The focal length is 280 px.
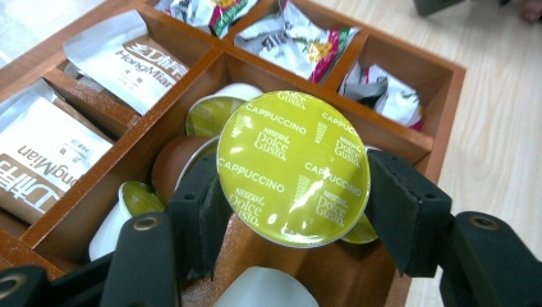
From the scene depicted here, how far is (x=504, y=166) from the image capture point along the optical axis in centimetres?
19.2

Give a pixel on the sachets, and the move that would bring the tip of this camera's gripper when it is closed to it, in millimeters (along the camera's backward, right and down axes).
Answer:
(131, 60), offset (-40, -88, -58)

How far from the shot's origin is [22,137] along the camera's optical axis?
0.418 ft

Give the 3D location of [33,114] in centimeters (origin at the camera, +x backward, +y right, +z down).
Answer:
(-13.1, -11.3, -1.8)

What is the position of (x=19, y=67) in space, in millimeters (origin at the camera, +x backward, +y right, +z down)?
(-138, -125, -43)

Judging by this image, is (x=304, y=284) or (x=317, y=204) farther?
(x=304, y=284)

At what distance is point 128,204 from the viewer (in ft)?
0.358

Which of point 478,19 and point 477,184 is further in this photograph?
point 478,19

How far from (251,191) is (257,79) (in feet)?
0.290

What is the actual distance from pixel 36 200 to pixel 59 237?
3.0 cm

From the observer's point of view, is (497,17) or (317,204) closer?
(317,204)

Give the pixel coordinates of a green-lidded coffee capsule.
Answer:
[293, 168]

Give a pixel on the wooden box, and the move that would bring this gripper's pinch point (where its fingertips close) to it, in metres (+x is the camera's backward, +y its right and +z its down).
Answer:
[441,82], offset (-0.055, 0.094, -0.050)

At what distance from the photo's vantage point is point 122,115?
12.7 cm

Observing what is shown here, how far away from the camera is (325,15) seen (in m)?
0.175

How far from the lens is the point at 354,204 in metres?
0.088

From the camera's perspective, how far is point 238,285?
0.365 ft

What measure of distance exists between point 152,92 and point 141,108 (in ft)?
0.039

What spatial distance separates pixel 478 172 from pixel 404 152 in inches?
3.50

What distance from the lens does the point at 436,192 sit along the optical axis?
70mm
